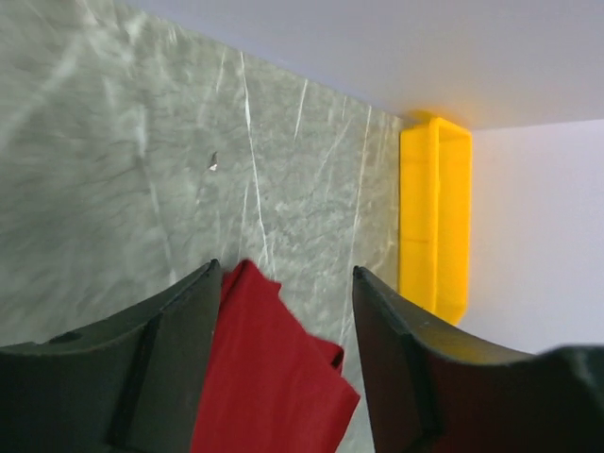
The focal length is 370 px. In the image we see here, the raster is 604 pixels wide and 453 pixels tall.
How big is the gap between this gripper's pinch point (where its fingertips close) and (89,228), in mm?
130

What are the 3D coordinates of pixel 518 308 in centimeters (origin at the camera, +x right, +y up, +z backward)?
(43.3, -15.7, -72.8)

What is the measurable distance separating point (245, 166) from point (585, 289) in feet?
2.242

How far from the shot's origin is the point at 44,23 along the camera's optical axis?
7.30 inches

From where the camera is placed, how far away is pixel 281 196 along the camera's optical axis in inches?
13.74

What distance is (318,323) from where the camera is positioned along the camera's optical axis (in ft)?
1.363

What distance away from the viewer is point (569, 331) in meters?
0.682

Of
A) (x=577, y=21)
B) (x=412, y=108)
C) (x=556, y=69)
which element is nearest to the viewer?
(x=577, y=21)

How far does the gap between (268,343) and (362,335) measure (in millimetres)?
199

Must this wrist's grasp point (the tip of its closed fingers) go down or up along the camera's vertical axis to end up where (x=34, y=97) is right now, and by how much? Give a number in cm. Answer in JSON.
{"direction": "up", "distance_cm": 8.4}

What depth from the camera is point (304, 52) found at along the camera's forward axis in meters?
0.314

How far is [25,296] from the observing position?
186mm

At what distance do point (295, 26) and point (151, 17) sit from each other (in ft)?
0.319

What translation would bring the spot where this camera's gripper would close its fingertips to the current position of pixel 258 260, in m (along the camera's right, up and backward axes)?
(-0.032, -0.011, -0.178)

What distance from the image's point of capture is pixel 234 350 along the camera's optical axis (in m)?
0.279

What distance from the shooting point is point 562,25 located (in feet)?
0.852

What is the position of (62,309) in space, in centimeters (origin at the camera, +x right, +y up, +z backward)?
(-13.0, -4.4, -20.0)

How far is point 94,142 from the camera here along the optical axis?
0.209 m

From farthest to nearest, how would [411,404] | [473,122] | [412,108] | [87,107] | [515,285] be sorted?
[515,285] > [473,122] > [412,108] > [87,107] > [411,404]

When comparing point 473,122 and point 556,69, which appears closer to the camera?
point 556,69

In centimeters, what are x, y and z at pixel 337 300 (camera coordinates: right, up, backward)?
(4.4, -8.7, -44.7)

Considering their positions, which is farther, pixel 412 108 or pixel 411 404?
pixel 412 108

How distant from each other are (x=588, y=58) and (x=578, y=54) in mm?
20

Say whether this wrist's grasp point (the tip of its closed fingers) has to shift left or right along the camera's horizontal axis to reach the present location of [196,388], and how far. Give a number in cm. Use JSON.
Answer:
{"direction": "left", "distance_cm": 2.7}

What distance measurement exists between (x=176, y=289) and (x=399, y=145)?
20.86 inches

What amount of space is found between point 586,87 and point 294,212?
0.372 meters

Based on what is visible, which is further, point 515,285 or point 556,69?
point 515,285
